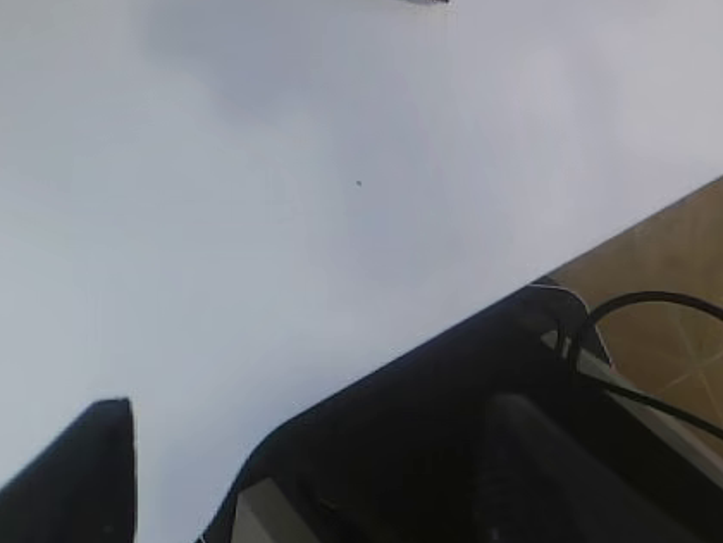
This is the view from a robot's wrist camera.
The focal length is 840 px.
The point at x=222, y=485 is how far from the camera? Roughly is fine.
About 13 inches.
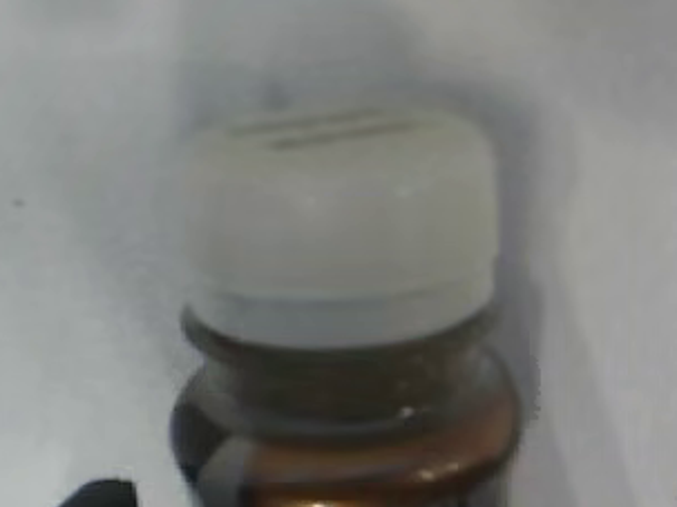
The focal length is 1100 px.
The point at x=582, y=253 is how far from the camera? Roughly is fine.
About 5 inches.
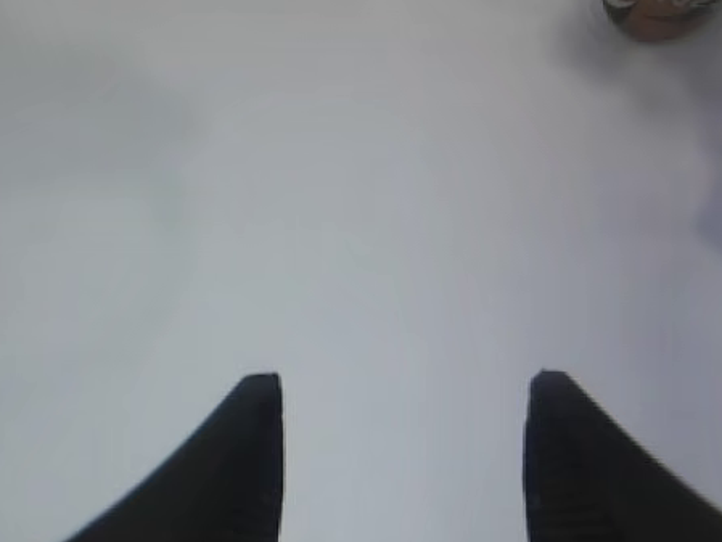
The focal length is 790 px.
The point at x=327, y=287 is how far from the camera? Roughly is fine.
About 16 inches.
